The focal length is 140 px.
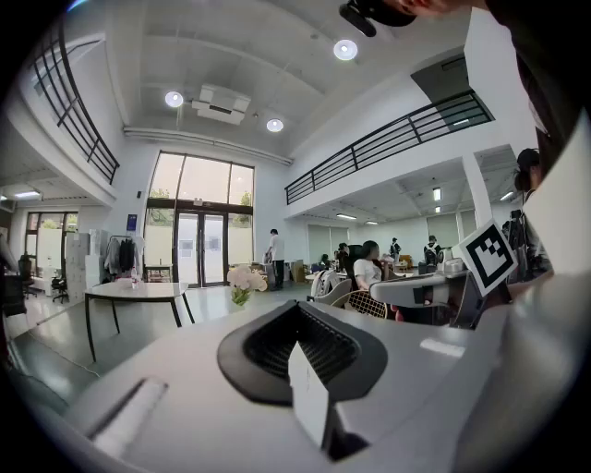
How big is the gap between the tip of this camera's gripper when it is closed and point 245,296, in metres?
0.451

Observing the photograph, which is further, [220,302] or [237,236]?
[237,236]

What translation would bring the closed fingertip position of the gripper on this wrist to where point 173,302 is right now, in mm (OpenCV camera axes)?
(-1183, 610, 900)

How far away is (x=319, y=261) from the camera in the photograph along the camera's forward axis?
248.76 inches

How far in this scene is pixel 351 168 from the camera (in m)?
3.453

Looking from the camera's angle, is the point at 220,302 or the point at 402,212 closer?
the point at 220,302

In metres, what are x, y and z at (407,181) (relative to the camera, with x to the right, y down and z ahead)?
(2.763, -1.288, 2.760)

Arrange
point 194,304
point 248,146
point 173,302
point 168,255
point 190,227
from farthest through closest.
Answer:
1. point 248,146
2. point 190,227
3. point 168,255
4. point 194,304
5. point 173,302

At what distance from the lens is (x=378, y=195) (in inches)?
144.17

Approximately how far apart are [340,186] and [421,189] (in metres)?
2.389

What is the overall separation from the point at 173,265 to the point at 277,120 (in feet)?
18.178

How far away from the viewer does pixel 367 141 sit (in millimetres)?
3012

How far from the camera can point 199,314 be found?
2.155 metres

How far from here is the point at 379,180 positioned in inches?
107.16

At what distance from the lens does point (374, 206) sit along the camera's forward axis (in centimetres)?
461.8

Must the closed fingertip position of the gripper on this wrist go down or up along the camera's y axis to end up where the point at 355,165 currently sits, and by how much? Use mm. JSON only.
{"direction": "up", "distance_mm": 1849}

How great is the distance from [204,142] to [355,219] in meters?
6.677

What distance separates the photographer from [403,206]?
4348 mm

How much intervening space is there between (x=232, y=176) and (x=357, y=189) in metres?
4.418

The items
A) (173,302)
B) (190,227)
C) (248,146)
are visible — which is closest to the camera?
(173,302)

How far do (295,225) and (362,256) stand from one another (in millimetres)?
4278

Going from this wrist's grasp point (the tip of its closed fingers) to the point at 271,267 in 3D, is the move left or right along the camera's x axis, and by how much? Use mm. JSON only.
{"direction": "left", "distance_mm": 763}

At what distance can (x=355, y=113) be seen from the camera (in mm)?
3204

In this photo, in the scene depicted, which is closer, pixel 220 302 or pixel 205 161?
pixel 220 302

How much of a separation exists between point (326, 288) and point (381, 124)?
4049 mm

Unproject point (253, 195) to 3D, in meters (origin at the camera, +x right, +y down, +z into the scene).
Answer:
(-1.599, -1.486, 5.147)

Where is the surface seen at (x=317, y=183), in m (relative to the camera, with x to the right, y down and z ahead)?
(0.726, -1.662, 4.395)
